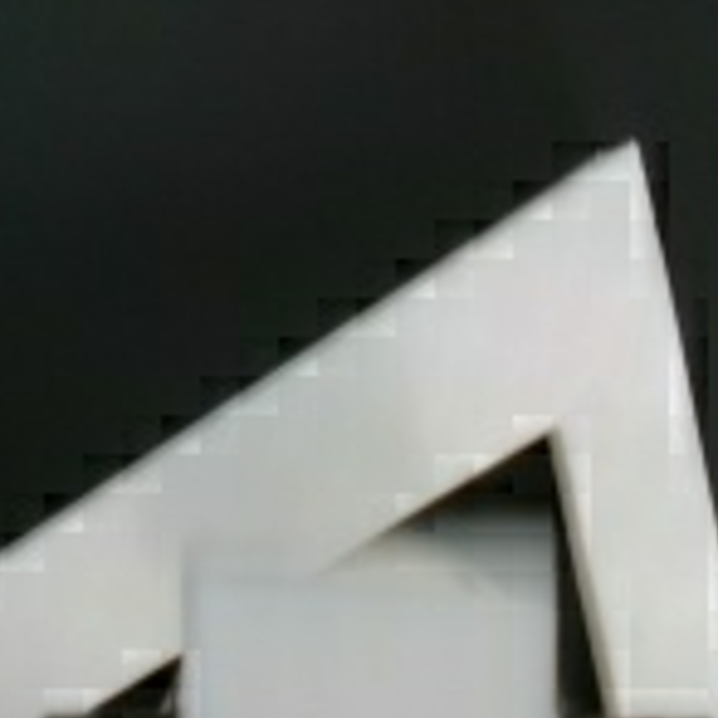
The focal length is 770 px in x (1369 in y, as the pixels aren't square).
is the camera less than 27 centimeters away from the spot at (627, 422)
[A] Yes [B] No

A

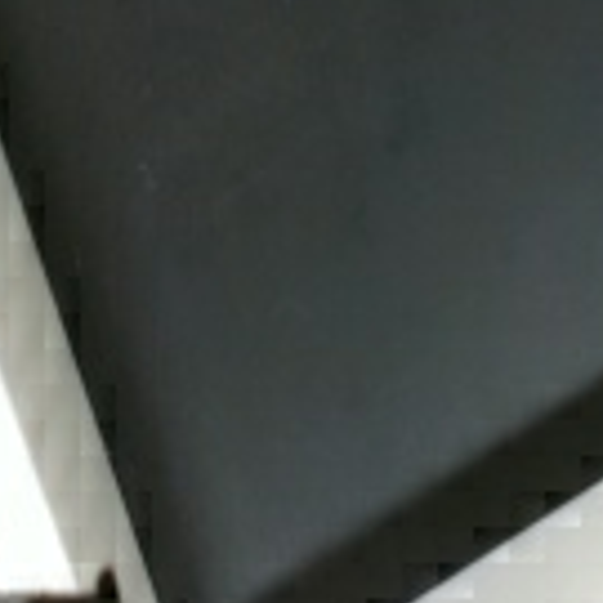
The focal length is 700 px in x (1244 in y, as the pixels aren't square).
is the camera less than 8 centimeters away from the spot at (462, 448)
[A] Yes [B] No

B

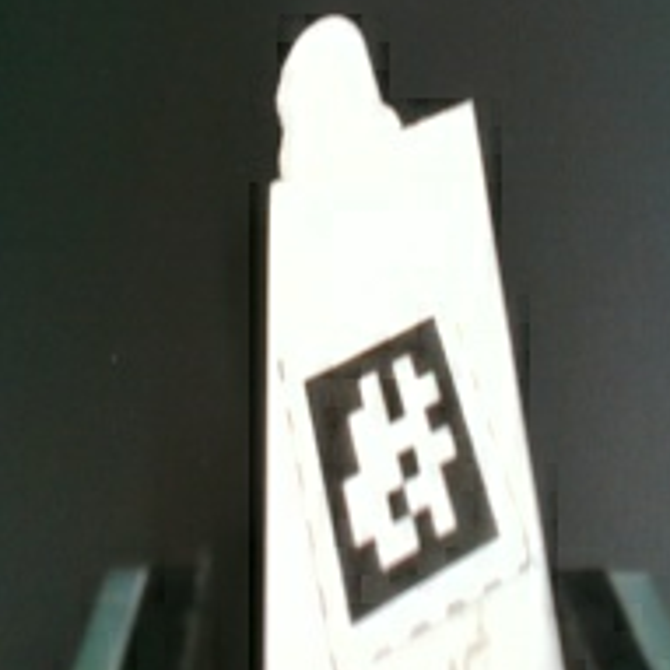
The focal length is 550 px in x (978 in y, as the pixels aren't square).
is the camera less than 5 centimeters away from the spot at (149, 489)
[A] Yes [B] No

B

